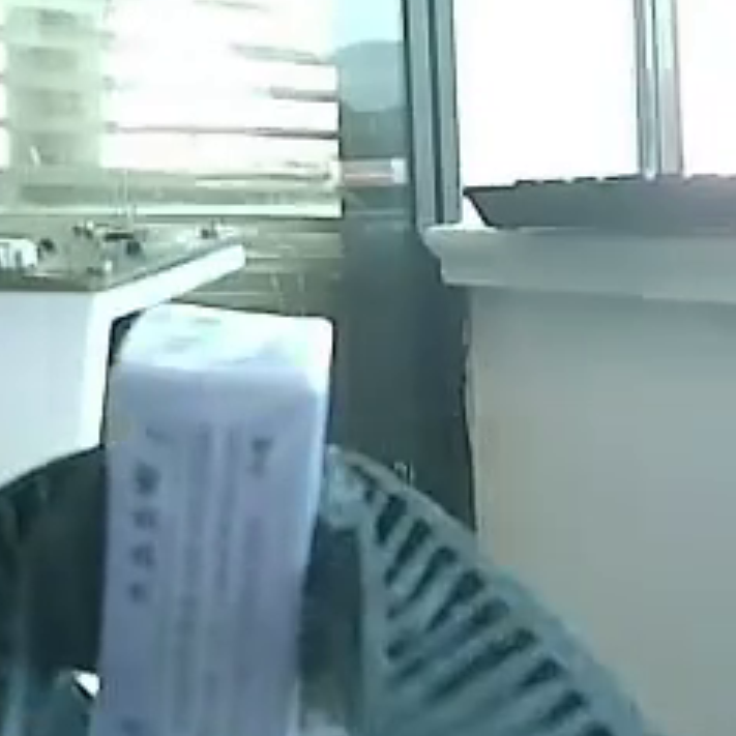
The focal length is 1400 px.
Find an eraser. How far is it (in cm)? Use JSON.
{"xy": [200, 653], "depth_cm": 11.6}
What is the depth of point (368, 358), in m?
0.801
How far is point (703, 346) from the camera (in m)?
0.639
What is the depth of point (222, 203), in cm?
77.0
